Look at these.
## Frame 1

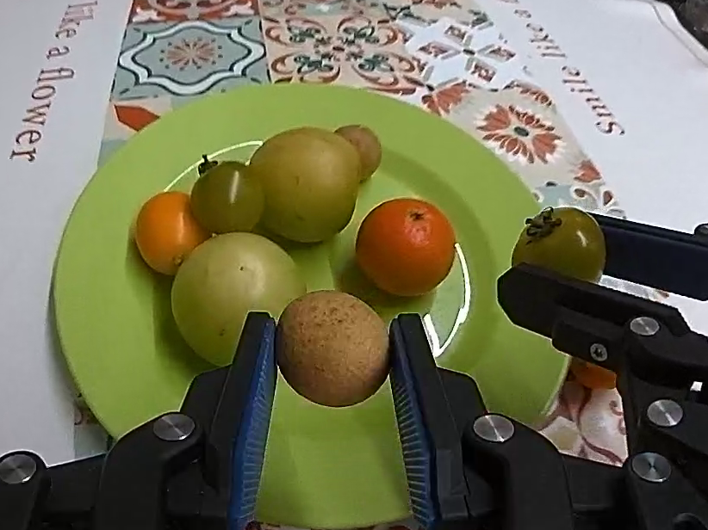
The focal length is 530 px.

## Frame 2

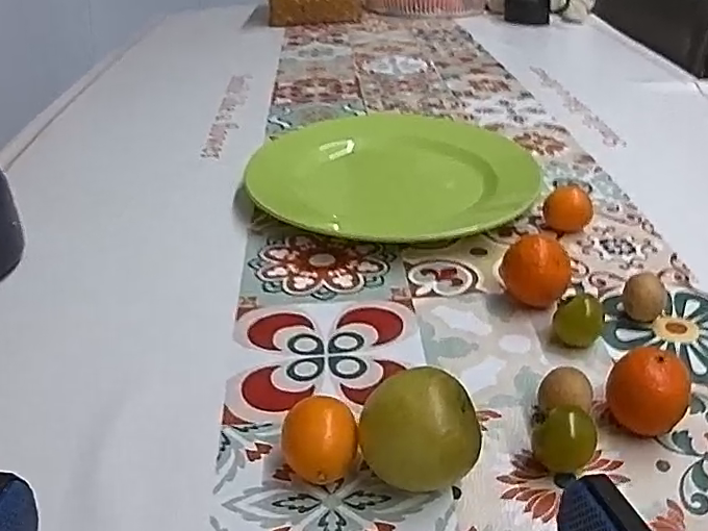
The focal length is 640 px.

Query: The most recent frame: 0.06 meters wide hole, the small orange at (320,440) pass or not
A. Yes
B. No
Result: A. Yes
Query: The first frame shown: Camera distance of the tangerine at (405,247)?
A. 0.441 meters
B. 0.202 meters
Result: B. 0.202 meters
